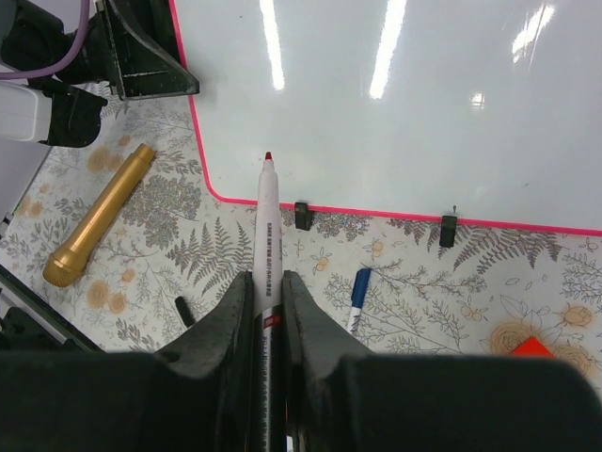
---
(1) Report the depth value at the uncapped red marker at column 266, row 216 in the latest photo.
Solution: The distance from the camera to the uncapped red marker at column 266, row 216 in the latest photo is 5.8 inches.
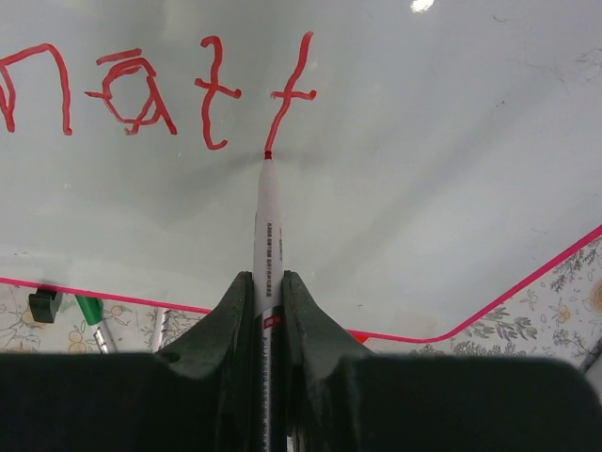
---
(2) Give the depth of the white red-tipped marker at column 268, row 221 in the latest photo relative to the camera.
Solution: The picture puts the white red-tipped marker at column 268, row 221 in the latest photo at a depth of 5.8 inches.
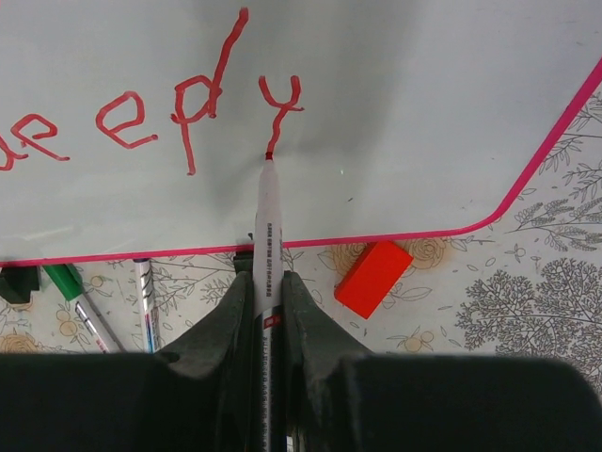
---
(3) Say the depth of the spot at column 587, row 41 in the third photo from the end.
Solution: The estimated depth of the spot at column 587, row 41 in the third photo from the end from the camera is 11.7 inches.
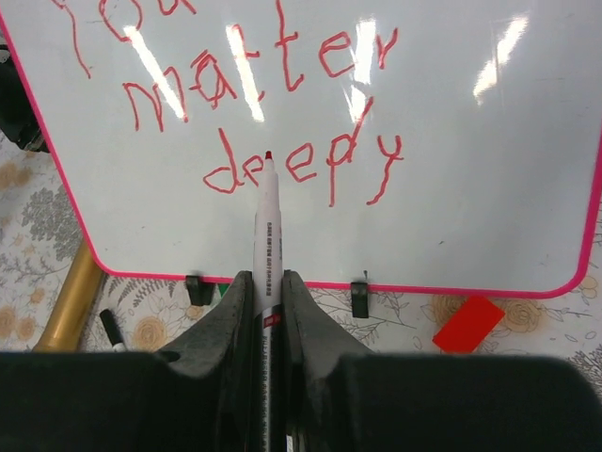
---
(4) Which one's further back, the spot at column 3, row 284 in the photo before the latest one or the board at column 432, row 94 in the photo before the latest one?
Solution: Comparing the spot at column 3, row 284 in the photo before the latest one with the board at column 432, row 94 in the photo before the latest one, the object at greater depth is the spot at column 3, row 284 in the photo before the latest one.
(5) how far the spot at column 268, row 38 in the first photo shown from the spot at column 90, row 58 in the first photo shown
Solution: A straight line from the spot at column 268, row 38 in the first photo shown to the spot at column 90, row 58 in the first photo shown would be 7.7 inches long.
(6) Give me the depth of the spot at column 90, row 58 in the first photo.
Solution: The camera sees the spot at column 90, row 58 in the first photo at a depth of 16.4 inches.
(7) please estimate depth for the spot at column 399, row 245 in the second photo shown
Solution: From where the picture was taken, the spot at column 399, row 245 in the second photo shown is about 9.1 inches away.
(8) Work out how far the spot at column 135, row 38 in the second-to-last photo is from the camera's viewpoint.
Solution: Measured from the camera, the spot at column 135, row 38 in the second-to-last photo is 5.0 inches away.
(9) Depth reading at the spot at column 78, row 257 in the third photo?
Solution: The spot at column 78, row 257 in the third photo appears at a camera distance of 9.5 inches.
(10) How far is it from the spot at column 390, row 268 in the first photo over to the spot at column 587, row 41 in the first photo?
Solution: A straight line from the spot at column 390, row 268 in the first photo to the spot at column 587, row 41 in the first photo would be 9.5 inches long.
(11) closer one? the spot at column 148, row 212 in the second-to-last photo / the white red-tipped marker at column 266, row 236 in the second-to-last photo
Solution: Between the spot at column 148, row 212 in the second-to-last photo and the white red-tipped marker at column 266, row 236 in the second-to-last photo, the one that comes first in depth is the white red-tipped marker at column 266, row 236 in the second-to-last photo.
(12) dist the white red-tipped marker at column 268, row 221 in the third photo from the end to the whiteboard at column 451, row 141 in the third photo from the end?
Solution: Going straight from the white red-tipped marker at column 268, row 221 in the third photo from the end to the whiteboard at column 451, row 141 in the third photo from the end covers 3.4 inches.
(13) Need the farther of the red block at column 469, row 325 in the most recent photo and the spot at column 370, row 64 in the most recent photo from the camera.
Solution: Ranking the red block at column 469, row 325 in the most recent photo and the spot at column 370, row 64 in the most recent photo by depth, the farther comes out as the red block at column 469, row 325 in the most recent photo.
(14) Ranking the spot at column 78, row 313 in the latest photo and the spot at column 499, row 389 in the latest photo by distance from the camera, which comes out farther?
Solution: Comparing the spot at column 78, row 313 in the latest photo with the spot at column 499, row 389 in the latest photo, the object at greater depth is the spot at column 78, row 313 in the latest photo.
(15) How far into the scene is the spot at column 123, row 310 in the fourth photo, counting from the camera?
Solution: The camera sees the spot at column 123, row 310 in the fourth photo at a depth of 16.5 inches.
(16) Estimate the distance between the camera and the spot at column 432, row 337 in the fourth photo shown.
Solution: Relative to the camera, the spot at column 432, row 337 in the fourth photo shown sits at a depth of 12.9 inches.
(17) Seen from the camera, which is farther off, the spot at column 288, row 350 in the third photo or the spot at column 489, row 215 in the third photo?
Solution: Between the spot at column 288, row 350 in the third photo and the spot at column 489, row 215 in the third photo, the one lying at greater depth is the spot at column 489, row 215 in the third photo.
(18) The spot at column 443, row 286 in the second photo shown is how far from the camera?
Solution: In camera coordinates, the spot at column 443, row 286 in the second photo shown has a depth of 10.5 inches.
